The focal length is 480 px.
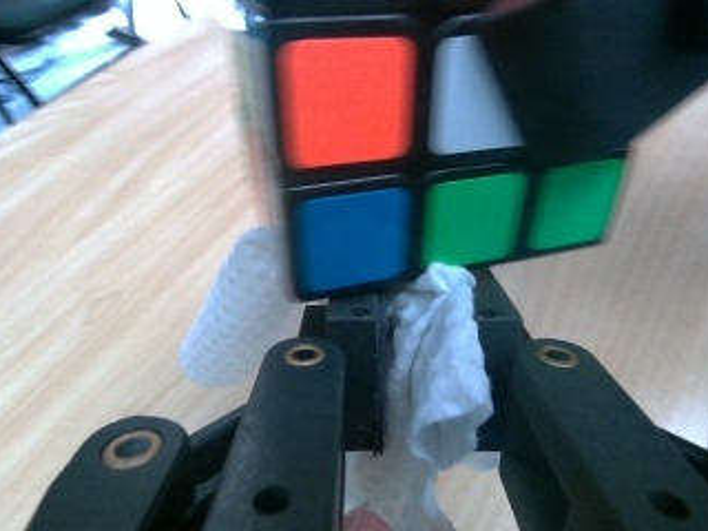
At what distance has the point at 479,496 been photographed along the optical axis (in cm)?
16.2

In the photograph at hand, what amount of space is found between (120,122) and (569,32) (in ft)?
1.102

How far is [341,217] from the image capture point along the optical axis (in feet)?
0.212

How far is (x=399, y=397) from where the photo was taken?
8.0cm

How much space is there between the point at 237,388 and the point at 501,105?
0.167m

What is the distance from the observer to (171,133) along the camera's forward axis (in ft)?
1.015

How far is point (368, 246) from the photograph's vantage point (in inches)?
2.68

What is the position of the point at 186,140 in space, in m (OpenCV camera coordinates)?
(-0.105, -0.079, 0.303)

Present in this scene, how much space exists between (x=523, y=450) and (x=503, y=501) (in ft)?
0.348

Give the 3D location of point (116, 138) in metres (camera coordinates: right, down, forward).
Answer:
(-0.156, -0.083, 0.315)

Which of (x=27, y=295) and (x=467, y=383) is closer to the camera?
(x=467, y=383)

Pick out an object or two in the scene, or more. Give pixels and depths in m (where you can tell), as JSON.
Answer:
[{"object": "crumpled white wipe", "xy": [425, 357]}, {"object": "cube", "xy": [410, 144], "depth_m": 0.062}]

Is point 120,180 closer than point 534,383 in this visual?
No

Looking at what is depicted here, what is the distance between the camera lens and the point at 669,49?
5.6cm

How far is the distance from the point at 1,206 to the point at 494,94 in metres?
0.321

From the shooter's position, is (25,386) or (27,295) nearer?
(25,386)

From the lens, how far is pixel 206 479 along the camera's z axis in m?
0.064

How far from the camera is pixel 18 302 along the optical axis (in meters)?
0.239
